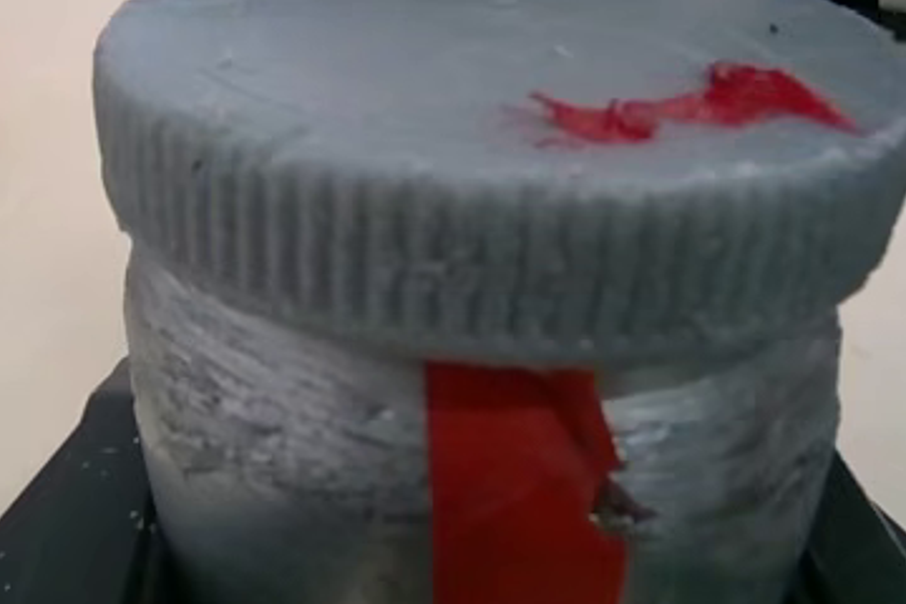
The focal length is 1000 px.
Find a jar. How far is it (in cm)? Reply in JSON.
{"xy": [522, 137], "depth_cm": 5.3}
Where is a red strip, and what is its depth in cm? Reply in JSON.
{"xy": [529, 575], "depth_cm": 5.6}
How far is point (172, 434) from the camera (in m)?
0.060
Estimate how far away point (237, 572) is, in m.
0.061
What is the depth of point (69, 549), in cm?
6.3
